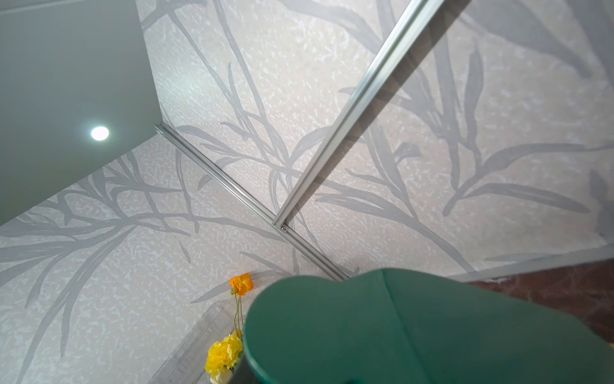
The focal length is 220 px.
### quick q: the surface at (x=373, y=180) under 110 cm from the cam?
Yes.

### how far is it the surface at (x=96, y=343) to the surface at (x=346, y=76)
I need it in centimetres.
79.0

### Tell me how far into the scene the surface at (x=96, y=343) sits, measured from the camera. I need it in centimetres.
52.1

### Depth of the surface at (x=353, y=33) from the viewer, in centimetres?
32.2

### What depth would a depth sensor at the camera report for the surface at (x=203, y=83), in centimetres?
55.8

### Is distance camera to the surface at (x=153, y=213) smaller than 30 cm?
No.

